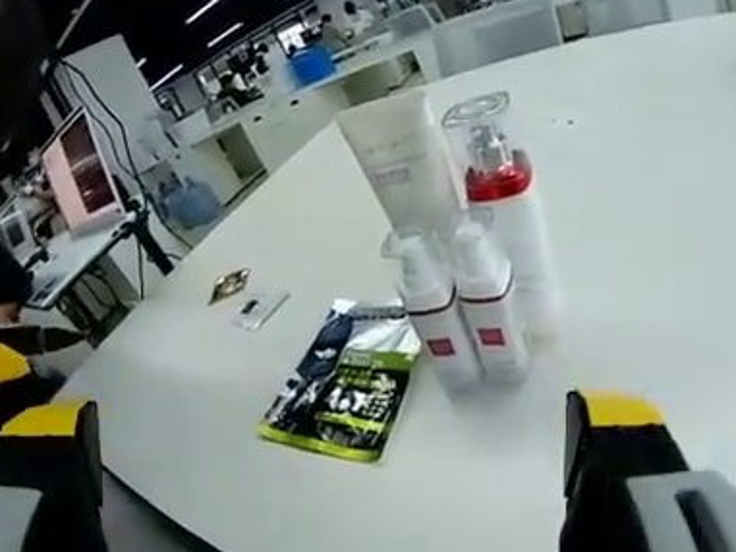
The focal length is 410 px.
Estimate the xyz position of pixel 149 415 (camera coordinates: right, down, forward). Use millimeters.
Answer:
(-231, 161, 379)

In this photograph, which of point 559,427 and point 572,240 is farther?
point 572,240

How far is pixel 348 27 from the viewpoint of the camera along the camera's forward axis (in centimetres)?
472.5

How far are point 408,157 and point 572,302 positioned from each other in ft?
0.552

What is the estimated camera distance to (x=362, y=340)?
0.345m

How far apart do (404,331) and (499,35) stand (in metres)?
1.063

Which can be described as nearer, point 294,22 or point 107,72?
point 107,72

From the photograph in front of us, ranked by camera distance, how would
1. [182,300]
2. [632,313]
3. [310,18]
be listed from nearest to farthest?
[632,313], [182,300], [310,18]

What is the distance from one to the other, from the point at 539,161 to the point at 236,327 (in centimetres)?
41.9

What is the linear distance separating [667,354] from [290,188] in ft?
2.426

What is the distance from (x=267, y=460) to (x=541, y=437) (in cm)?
19.5

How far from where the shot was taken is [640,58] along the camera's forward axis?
22.51 inches

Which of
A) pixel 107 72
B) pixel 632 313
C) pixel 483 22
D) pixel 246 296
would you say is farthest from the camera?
pixel 107 72

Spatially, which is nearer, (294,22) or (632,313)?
(632,313)

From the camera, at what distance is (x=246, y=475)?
27.5 centimetres

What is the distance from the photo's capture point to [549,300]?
0.244 m

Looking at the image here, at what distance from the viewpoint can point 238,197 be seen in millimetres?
3732

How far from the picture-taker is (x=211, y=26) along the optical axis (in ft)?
15.034

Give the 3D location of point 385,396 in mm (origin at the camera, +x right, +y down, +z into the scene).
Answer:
(14, 88, 287)

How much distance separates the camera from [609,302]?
0.260 metres

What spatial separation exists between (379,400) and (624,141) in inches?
15.96

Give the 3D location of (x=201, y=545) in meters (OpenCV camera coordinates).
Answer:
(-0.113, 0.204, 0.233)

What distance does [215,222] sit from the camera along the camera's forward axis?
3478 mm
